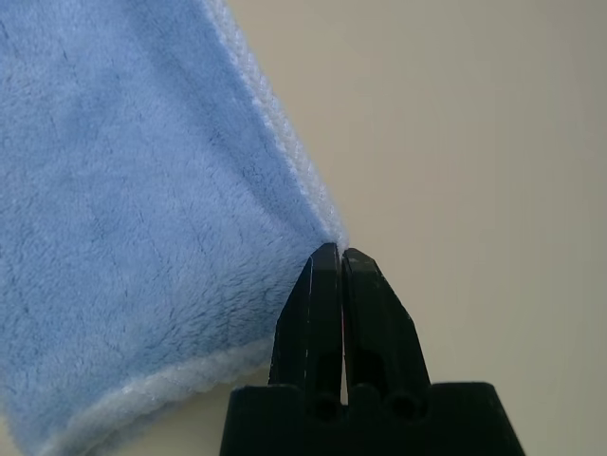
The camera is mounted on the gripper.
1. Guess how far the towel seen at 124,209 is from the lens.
Approximately 122 millimeters.
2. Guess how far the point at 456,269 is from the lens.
Approximately 185 millimeters.
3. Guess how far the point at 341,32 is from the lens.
Approximately 187 millimeters.
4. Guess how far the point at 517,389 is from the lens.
Approximately 185 millimeters.
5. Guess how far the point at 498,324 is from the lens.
Approximately 189 millimeters.
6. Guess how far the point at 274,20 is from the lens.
Approximately 170 millimeters.
